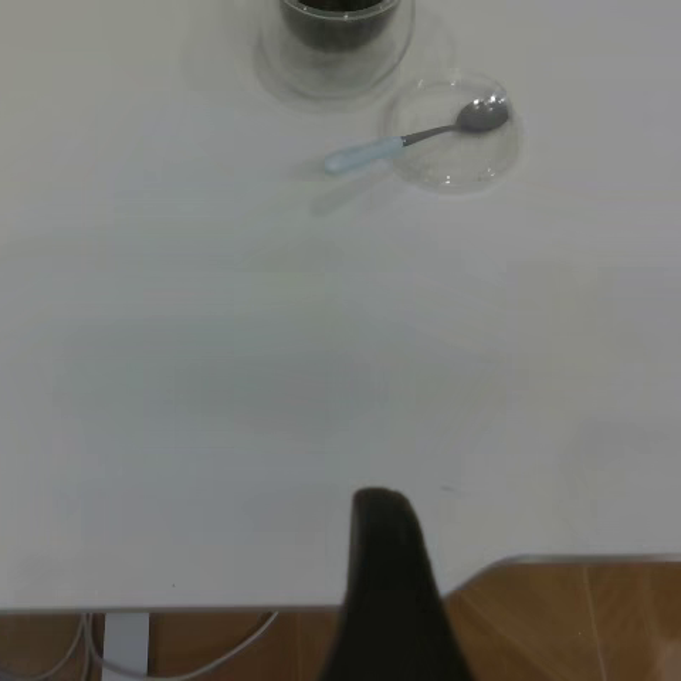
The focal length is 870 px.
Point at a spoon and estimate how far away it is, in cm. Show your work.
Pixel: (481, 117)
Edges: (325, 164), (508, 107)
Size in the image = √((508 - 325)² + (164 - 107)²) = 192 px
Real size ≈ 12.8 cm
Depth = focal length × real size / size in the image = 870 × 12.8 / 192 = 58.0 cm
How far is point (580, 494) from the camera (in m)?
0.473
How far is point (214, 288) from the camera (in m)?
0.536
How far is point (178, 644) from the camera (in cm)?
117.5
